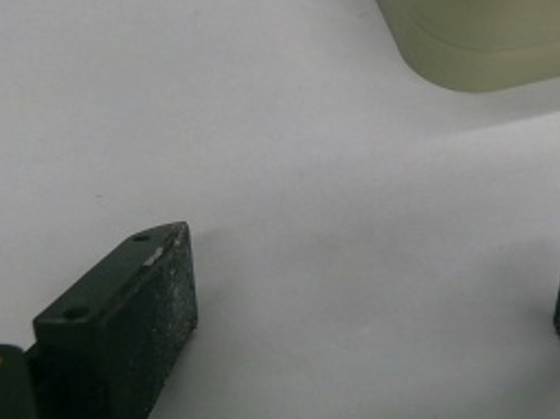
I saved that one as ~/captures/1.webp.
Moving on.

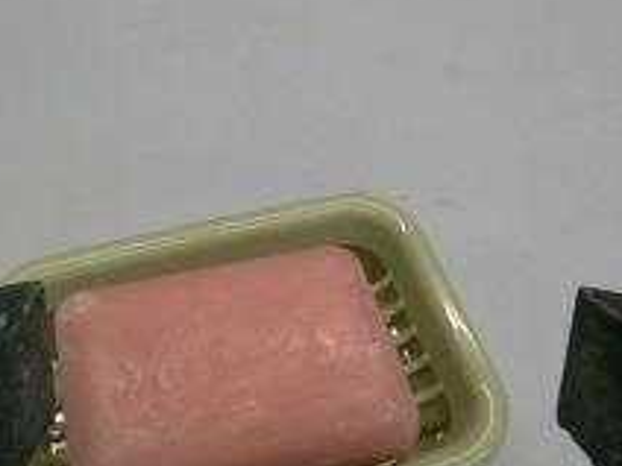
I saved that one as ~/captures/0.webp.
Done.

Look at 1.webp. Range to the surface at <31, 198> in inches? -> 4.9 inches.
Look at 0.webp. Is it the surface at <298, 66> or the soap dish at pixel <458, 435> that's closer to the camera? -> The soap dish at pixel <458, 435>.
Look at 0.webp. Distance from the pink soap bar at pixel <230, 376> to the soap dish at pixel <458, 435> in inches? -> 2.3 inches.
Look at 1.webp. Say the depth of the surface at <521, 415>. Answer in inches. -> 3.4 inches.
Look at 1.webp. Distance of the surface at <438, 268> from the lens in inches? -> 4.1 inches.
